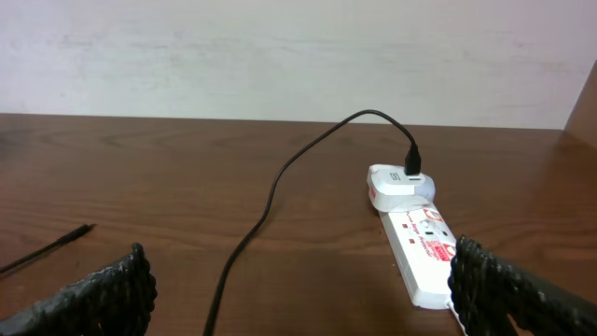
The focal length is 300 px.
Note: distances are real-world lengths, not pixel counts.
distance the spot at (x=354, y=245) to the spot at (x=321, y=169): 0.160 meters.
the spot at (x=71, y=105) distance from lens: 0.606 meters.
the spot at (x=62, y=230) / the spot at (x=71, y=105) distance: 0.381 meters.
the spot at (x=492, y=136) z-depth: 0.574 meters.
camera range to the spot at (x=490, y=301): 0.074 meters.
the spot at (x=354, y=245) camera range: 0.327 meters.
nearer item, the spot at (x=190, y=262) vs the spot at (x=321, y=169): The spot at (x=190, y=262).
